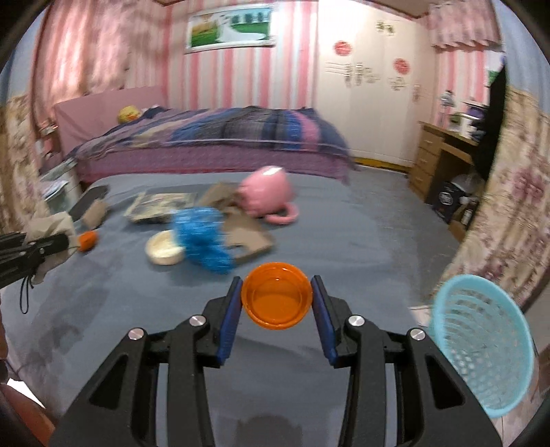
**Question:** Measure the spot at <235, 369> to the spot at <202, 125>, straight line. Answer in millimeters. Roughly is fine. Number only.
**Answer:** 1264

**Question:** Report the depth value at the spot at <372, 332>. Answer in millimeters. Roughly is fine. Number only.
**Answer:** 64

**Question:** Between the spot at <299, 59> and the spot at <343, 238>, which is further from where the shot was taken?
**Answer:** spot at <299, 59>

